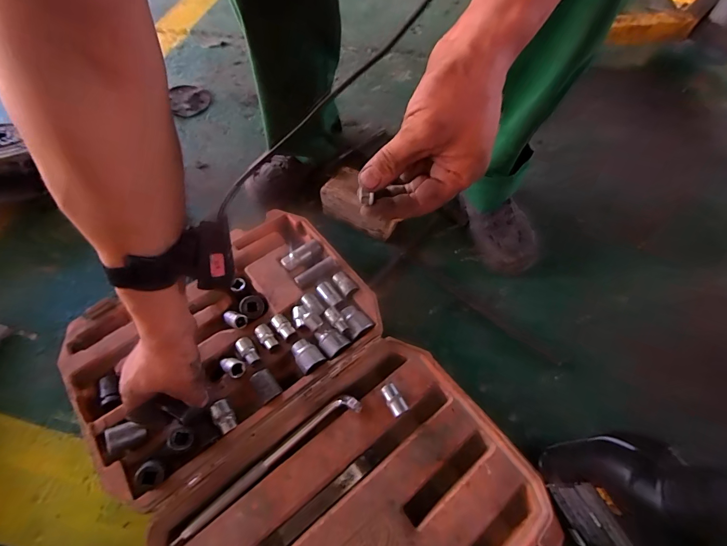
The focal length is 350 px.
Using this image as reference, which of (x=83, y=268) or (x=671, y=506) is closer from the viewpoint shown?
(x=671, y=506)

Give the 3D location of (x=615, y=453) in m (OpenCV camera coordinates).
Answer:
(0.222, 0.159, 0.308)

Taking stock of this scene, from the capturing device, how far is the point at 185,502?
0.39 m

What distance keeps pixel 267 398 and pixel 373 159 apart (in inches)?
13.07

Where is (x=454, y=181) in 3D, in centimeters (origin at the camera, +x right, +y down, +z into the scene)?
(6.6, -6.7, 25.6)

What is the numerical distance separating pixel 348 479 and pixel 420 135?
0.40 metres

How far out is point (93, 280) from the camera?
573mm

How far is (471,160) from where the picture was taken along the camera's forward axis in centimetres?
24.6

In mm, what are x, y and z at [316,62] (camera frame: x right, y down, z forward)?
(-69, -308, 511)

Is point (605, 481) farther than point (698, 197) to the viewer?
No

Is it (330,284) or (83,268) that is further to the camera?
(83,268)

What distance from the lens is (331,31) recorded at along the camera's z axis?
1.588 ft

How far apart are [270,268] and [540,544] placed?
1.581 ft

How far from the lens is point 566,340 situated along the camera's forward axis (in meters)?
0.54

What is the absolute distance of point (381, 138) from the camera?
0.75 m

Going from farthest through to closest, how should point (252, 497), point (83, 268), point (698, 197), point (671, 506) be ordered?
1. point (698, 197)
2. point (83, 268)
3. point (252, 497)
4. point (671, 506)

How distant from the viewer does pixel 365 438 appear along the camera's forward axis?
1.410 feet

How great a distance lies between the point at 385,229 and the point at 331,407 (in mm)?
292

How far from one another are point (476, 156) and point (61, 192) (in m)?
0.29

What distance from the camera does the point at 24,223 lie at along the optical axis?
60.8 cm

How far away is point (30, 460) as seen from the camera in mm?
443

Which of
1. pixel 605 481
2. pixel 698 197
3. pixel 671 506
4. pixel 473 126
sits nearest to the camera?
pixel 473 126

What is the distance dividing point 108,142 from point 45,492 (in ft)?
1.52
